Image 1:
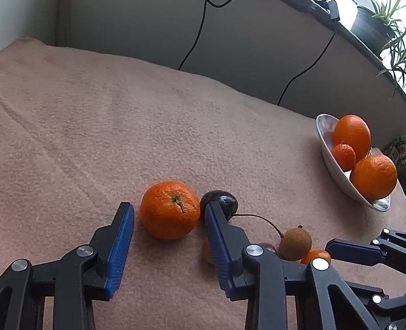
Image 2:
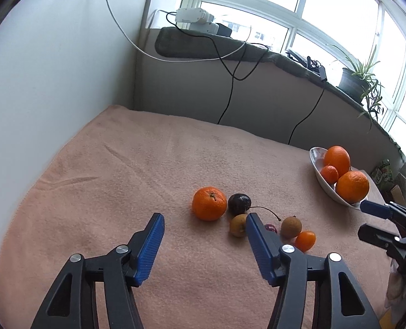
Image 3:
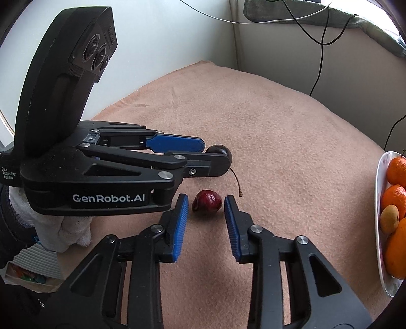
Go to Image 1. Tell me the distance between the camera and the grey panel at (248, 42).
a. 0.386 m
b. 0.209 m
a.
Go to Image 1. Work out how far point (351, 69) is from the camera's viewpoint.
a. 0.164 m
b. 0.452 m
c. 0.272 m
b.
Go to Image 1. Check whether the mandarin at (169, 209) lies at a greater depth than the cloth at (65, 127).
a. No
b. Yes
a.
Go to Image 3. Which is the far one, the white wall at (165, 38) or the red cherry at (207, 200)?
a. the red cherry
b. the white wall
b.
